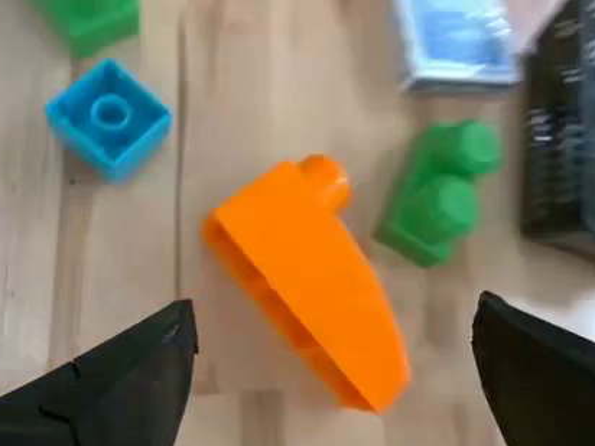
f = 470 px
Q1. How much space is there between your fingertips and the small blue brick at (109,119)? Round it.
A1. 13 cm.

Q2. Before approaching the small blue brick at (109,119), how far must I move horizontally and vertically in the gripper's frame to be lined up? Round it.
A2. Left 8 cm; up 4 cm.

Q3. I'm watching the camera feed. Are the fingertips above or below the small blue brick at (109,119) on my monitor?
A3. Below.

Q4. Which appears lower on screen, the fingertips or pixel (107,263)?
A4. The fingertips.

